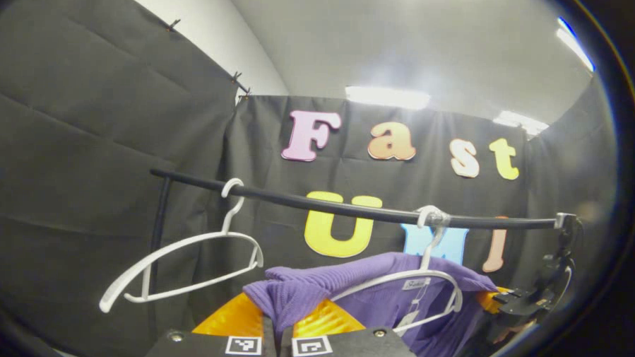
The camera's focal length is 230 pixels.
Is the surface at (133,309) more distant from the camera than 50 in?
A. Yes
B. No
B.
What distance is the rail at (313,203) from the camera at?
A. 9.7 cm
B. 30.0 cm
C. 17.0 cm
B.
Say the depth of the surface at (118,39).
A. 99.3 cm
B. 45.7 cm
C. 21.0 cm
B.
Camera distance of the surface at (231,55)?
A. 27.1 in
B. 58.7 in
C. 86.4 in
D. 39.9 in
B.
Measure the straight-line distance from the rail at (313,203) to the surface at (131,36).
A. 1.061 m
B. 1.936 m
A.
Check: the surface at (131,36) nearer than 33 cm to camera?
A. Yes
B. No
B.
